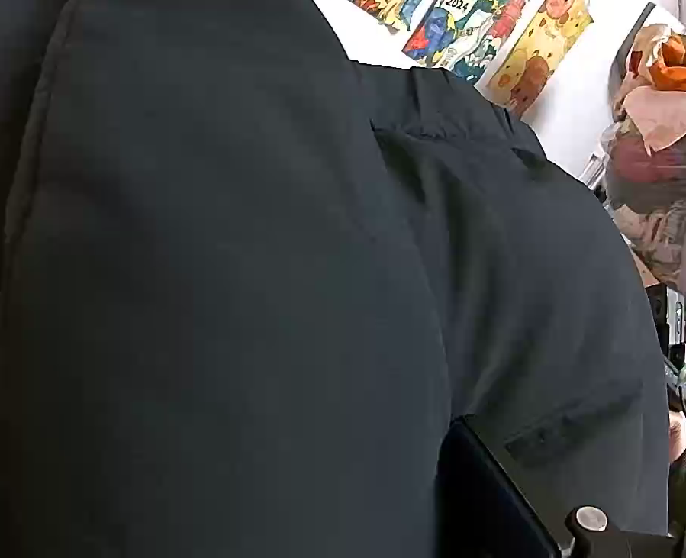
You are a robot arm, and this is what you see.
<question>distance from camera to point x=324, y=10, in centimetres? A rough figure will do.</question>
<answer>about 55cm</answer>
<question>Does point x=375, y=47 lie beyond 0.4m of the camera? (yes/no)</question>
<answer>yes</answer>
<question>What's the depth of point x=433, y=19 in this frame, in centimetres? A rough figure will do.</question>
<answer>about 67cm</answer>
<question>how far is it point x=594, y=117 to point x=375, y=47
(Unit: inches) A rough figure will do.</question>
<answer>about 46in</answer>
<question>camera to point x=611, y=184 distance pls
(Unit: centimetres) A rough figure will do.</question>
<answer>about 75cm</answer>
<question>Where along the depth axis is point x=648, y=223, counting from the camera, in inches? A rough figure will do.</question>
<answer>about 26in</answer>
